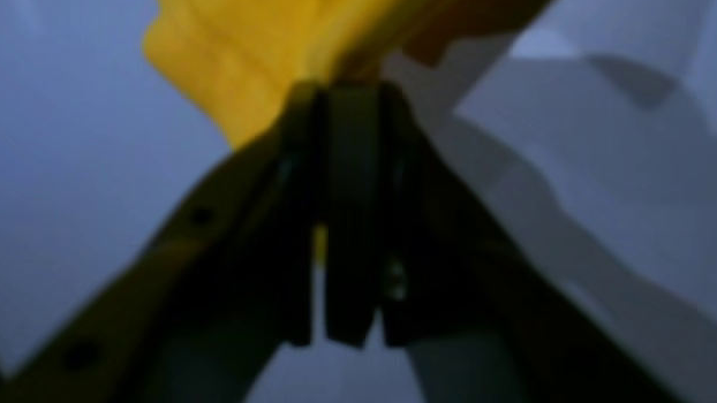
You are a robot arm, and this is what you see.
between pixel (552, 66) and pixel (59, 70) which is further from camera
pixel (59, 70)
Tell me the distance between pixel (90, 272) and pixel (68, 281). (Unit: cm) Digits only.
3.0
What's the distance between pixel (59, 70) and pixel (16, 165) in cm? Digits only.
8.6
